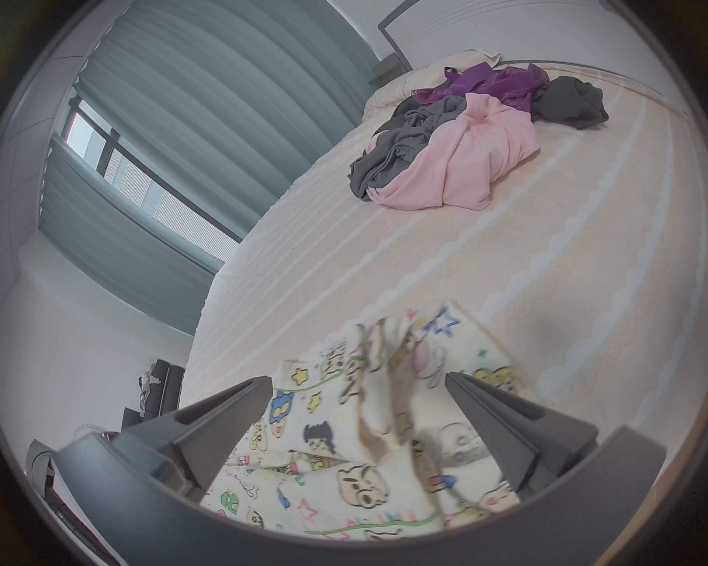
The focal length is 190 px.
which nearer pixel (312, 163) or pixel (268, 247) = pixel (268, 247)
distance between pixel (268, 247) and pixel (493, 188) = 65 centimeters
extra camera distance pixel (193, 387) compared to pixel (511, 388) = 42 centimeters
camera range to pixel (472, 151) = 17 centimeters
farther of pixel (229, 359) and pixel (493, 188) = pixel (229, 359)
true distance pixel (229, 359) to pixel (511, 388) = 54 centimeters
